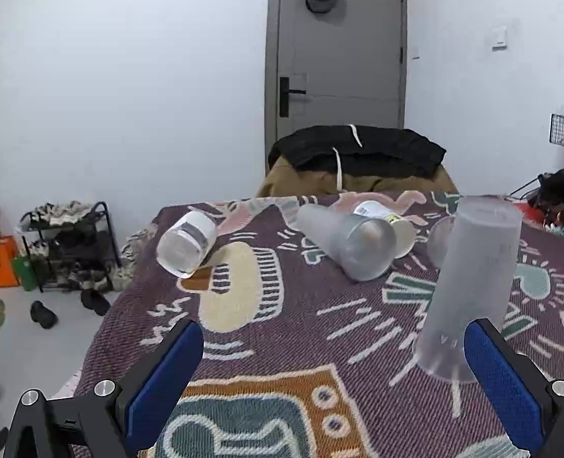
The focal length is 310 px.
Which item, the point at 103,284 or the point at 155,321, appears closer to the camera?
the point at 155,321

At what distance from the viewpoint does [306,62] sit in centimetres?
161.1

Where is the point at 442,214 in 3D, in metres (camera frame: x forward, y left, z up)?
(0.613, -0.343, 0.032)

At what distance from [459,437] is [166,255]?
1.276 ft

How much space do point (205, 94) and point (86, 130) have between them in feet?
2.518

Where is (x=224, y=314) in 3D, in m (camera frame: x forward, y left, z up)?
(0.339, 0.066, -0.094)

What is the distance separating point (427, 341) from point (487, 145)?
1.249 m

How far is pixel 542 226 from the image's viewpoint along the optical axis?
51.4 centimetres

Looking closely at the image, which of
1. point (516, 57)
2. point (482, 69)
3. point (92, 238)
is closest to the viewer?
point (516, 57)

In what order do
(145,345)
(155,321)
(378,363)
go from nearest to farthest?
1. (378,363)
2. (145,345)
3. (155,321)

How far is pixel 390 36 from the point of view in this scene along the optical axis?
1.595m

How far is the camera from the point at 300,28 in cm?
152.8

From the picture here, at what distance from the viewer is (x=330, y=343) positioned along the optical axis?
0.939 ft

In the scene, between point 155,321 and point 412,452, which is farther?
point 155,321

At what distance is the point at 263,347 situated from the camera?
0.939ft

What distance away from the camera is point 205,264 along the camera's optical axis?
449 millimetres

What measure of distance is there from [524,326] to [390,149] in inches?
25.30

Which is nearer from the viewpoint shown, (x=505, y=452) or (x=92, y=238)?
(x=505, y=452)

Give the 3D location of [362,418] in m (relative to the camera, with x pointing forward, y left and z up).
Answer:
(0.201, -0.056, -0.144)

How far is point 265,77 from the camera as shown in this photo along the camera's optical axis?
161.6 cm

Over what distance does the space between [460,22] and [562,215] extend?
1.216 meters

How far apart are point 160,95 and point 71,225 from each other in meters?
0.880

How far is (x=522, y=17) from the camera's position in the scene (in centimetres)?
73.0
